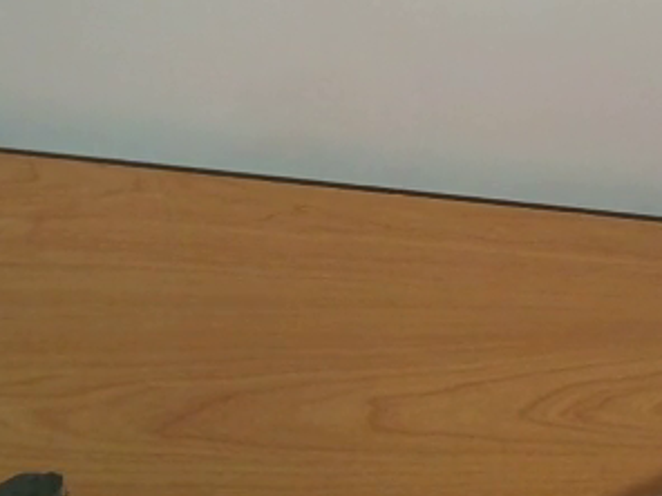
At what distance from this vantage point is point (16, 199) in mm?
536

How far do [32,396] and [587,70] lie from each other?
0.412 m

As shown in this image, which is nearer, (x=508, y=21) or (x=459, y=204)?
(x=508, y=21)

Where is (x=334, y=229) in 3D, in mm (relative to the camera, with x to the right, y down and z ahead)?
(4, -13, 580)

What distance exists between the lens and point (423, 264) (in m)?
0.572

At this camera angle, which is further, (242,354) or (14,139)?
(14,139)

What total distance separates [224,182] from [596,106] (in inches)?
10.79

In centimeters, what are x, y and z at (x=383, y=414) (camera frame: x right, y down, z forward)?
(2.9, 8.8, 47.0)

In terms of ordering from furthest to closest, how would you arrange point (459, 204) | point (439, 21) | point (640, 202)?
point (640, 202), point (459, 204), point (439, 21)

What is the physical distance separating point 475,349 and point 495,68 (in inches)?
7.96

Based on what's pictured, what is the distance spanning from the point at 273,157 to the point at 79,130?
12.6cm

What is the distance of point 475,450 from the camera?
18.26 inches

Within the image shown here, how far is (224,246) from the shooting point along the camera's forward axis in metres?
0.544

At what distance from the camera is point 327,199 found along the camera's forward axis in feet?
1.978

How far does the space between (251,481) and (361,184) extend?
28.3cm

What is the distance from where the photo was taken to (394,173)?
0.648m

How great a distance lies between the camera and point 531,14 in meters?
0.572

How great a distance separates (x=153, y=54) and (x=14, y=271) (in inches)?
6.24

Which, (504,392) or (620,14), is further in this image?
(620,14)

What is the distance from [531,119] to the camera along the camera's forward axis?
63.0cm

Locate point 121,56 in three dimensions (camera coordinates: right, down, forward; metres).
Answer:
(-0.126, -0.118, 0.561)

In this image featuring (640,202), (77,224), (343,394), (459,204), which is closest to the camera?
(343,394)

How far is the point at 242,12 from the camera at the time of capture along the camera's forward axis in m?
0.549
